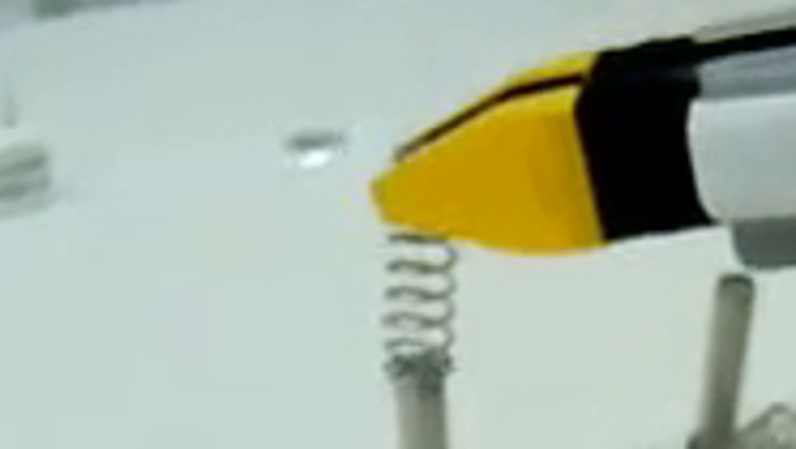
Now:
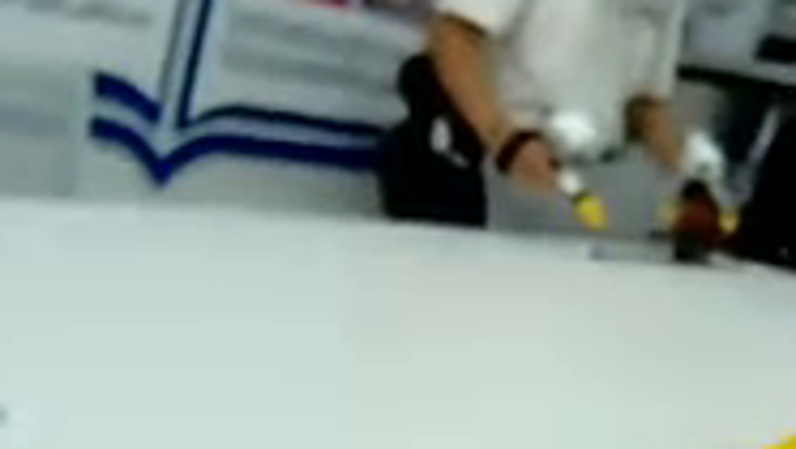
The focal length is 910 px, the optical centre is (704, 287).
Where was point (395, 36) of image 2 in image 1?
out of view
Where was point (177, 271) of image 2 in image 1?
[485, 15]
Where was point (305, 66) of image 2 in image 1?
out of view
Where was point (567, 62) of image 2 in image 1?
out of view
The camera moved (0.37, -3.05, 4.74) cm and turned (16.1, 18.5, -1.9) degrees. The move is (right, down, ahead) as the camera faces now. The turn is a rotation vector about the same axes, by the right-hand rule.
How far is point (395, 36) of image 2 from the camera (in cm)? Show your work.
Same point in image 1: out of view, so can't triangulate
Estimated depth: about 251.1 cm
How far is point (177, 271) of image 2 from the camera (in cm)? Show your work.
Same point in image 1: (485, 15)
Lens distortion: too large to triangulate
Estimated depth: about 71.0 cm
